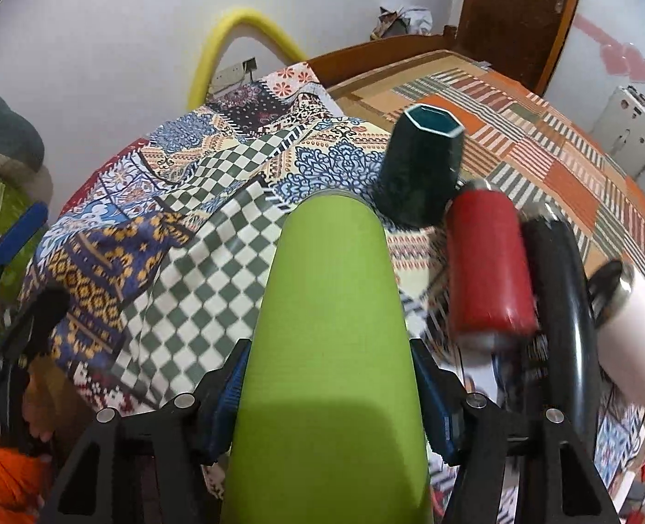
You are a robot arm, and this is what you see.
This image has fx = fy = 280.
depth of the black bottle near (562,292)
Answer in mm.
139 mm

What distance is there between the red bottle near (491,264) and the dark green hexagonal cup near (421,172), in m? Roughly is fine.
0.08 m

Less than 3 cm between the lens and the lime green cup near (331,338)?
no

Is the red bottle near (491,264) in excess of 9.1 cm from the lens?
yes

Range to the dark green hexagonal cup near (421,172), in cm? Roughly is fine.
19 cm

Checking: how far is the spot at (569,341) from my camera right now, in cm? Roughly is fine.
12 cm

